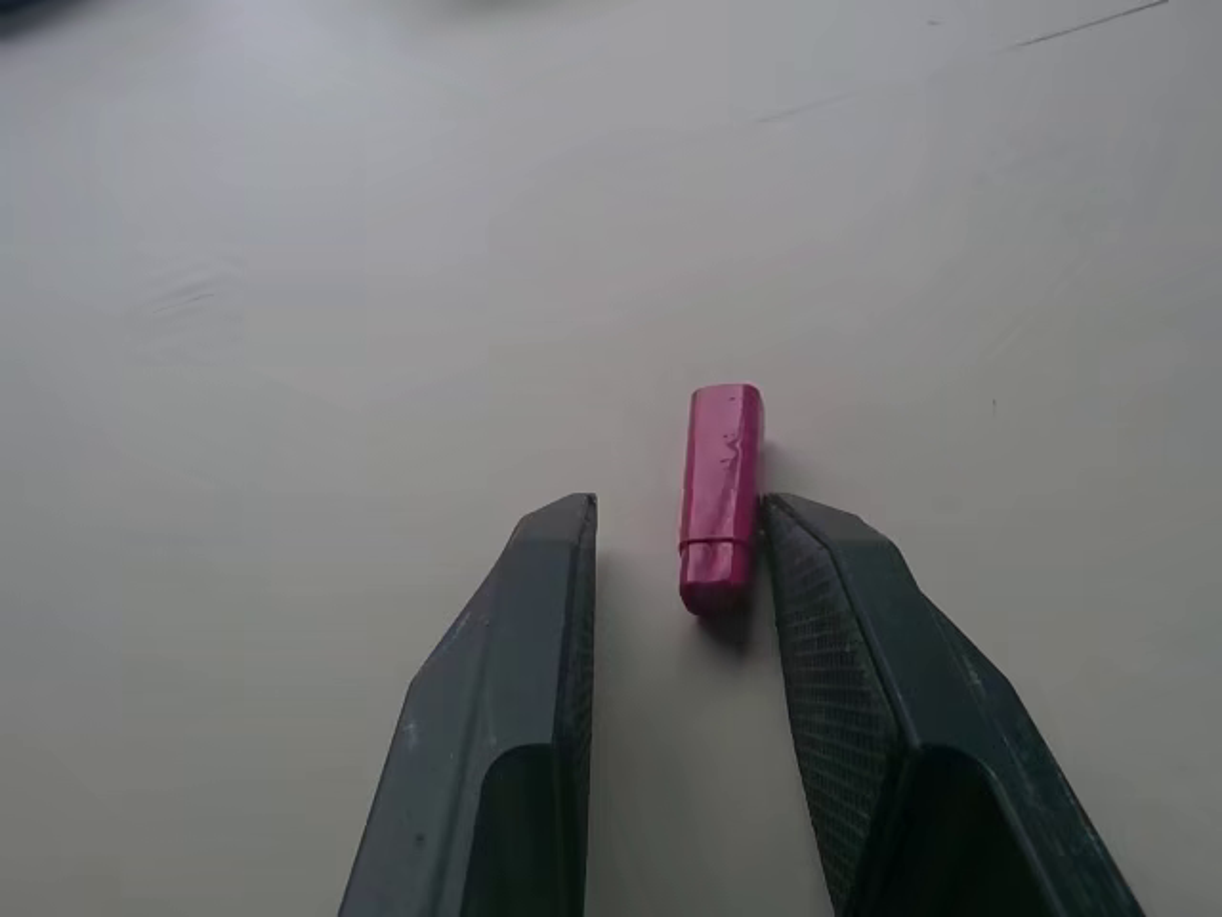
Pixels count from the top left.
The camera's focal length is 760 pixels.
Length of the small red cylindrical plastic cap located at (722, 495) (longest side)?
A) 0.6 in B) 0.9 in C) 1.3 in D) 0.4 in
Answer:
C
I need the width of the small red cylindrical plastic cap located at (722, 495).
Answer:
0.4 in
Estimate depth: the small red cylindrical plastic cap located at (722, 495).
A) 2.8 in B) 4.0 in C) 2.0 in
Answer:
B
